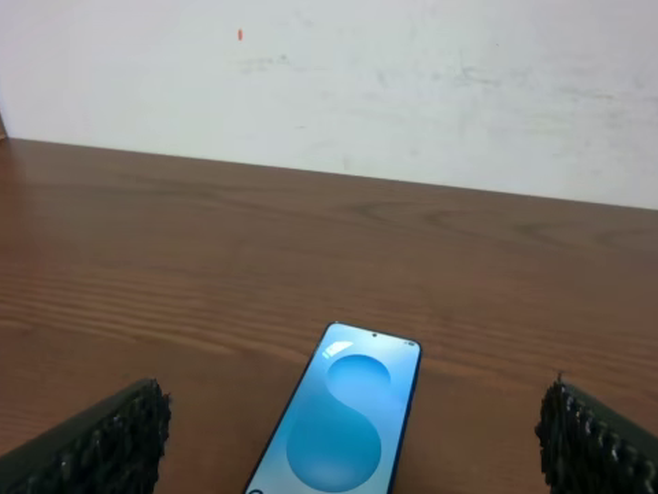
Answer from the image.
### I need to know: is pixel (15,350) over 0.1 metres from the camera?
yes

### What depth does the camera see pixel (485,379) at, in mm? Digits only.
319

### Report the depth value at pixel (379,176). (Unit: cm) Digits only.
62.8

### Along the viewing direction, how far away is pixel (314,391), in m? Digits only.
0.296

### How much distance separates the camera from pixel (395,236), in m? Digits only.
0.487

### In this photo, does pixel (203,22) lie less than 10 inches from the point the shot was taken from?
no

